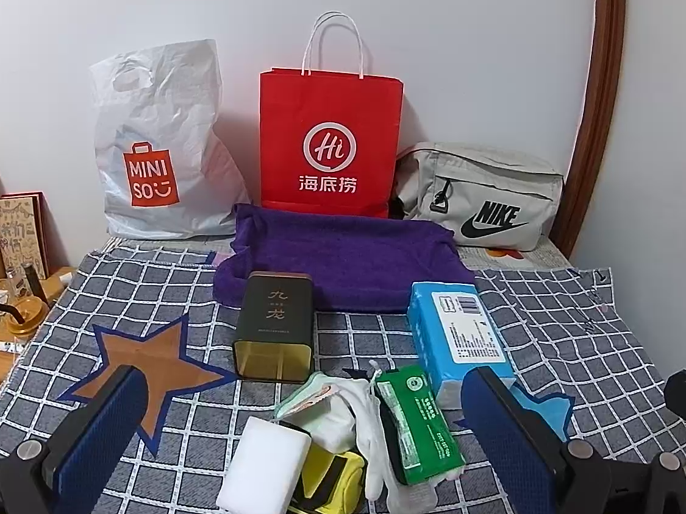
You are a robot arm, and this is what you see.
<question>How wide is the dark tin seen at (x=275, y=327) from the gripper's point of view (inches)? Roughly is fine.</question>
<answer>Around 3 in, I'd say.</answer>
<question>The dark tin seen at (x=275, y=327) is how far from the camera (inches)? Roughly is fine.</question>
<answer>Approximately 15 in.</answer>
